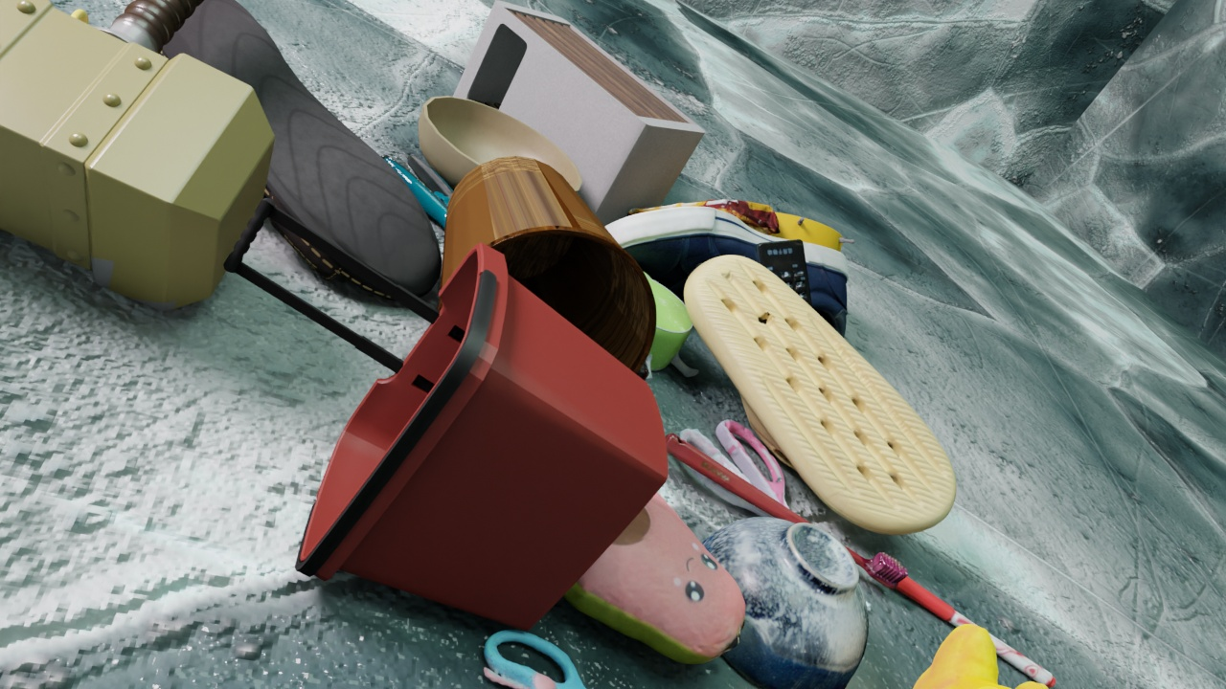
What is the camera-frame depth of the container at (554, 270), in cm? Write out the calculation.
Opposite edges: (447, 212), (655, 307)
Real size across the view ≈ 15.3 cm
Size in pixels = √((655 − 447)² + (307 − 212)²) = 229 px
Focal length ≈ 880 px
Depth = focal length × real size / size in pixels = 880 × 15.3 / 229 = 58.8 cm
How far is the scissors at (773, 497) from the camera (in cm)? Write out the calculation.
Opposite edges: (678, 437), (864, 569)
Real size across the view ≈ 15.5 cm
Size in pixels = √((864 − 678)² + (569 − 437)²) = 228 px
Depth = focal length × real size / size in pixels = 880 × 15.5 / 228 = 59.8 cm
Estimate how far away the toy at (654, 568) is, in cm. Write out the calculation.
Opposite edges: (612, 544), (728, 649)
Real size across the view ≈ 8.3 cm
Size in pixels = √((728 − 612)² + (649 − 544)²) = 156 px
Depth = focal length × real size / size in pixels = 880 × 8.3 / 156 = 46.8 cm
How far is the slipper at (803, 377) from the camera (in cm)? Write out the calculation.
Opposite edges: (690, 273), (935, 525)
Real size across the view ≈ 27.2 cm
Size in pixels = √((935 − 690)² + (525 − 273)²) = 351 px
Depth = focal length × real size / size in pixels = 880 × 27.2 / 351 = 68.2 cm
